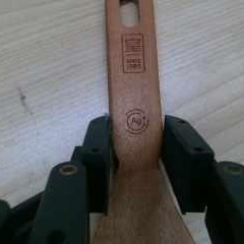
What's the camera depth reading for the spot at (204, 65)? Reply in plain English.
Along the camera's viewing axis, the spot at (204, 65) is 11.9 centimeters out.
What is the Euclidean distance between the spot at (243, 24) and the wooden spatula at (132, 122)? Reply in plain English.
The distance of the spot at (243, 24) from the wooden spatula at (132, 122) is about 8.9 centimeters.
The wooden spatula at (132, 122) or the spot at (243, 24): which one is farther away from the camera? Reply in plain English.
Of the wooden spatula at (132, 122) and the spot at (243, 24), the one farther from the camera is the spot at (243, 24).
